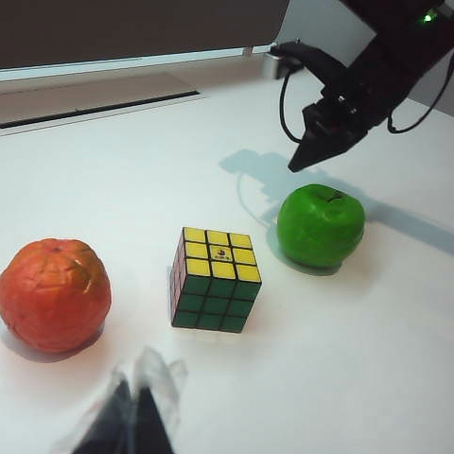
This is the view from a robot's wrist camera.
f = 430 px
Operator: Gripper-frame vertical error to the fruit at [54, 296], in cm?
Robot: Down 8.3 cm.
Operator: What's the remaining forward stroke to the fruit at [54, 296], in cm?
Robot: 14.3 cm.
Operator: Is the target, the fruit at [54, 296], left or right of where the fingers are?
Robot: Left.
